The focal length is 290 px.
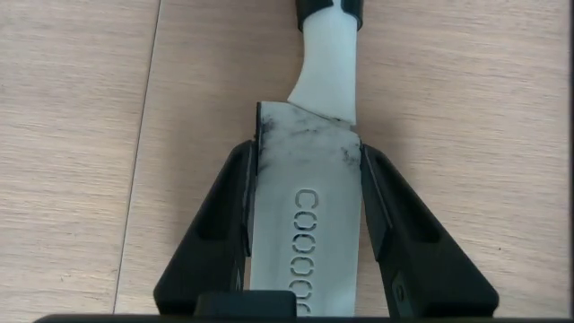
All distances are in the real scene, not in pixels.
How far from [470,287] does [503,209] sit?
0.382 ft

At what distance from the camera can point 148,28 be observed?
0.163 m

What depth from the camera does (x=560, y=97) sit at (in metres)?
0.169

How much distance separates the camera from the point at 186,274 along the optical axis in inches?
2.92

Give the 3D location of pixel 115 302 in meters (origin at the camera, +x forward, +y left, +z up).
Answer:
(0.144, 0.084, -0.070)

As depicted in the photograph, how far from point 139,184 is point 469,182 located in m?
0.177

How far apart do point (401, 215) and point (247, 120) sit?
0.095 m

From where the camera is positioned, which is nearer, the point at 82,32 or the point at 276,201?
the point at 276,201

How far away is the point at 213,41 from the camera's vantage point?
0.164 m

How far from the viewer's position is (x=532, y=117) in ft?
0.549

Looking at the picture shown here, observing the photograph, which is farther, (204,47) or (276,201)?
(204,47)

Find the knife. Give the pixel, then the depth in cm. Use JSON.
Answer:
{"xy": [308, 223], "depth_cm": 12.0}

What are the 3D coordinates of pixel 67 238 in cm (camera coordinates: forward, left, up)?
(14.6, 10.8, -3.9)

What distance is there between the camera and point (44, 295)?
0.142 meters

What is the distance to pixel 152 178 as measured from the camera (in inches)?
5.99

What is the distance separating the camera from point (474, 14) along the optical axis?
6.80 inches

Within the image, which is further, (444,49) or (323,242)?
(444,49)

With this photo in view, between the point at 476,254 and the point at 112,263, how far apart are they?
18.9 centimetres
